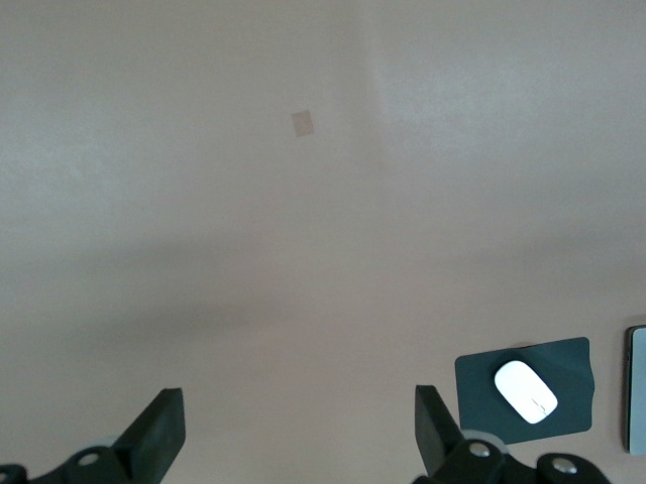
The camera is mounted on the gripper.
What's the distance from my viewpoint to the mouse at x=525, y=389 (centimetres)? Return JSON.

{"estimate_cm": 56.6}

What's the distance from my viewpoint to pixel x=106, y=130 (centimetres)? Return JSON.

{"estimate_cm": 48.8}

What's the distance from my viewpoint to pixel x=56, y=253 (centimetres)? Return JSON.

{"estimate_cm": 51.3}

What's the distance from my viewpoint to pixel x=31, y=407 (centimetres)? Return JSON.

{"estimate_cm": 55.2}

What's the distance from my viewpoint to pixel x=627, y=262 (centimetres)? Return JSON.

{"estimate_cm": 55.7}

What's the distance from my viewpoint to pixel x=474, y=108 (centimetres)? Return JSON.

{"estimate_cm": 50.6}

